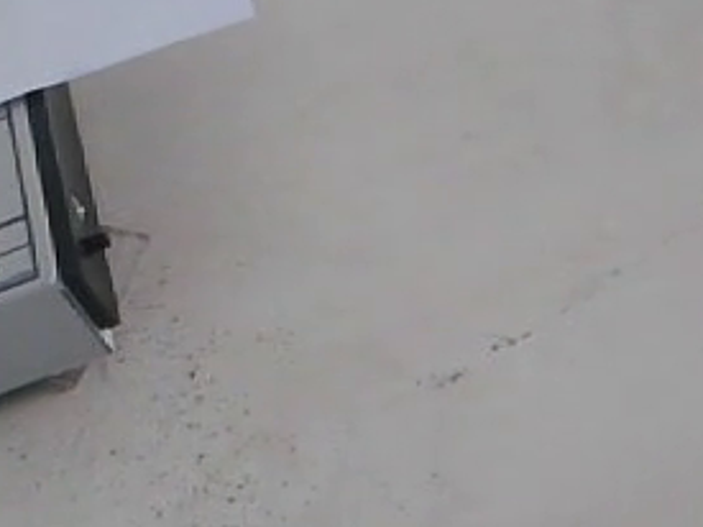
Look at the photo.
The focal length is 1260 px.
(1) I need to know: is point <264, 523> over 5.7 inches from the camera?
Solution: yes
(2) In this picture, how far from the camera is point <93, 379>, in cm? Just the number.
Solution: 30.3
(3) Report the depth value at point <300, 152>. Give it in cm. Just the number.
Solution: 32.6
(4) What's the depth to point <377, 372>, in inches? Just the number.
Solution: 11.2
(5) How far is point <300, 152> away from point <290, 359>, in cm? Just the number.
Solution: 6.1
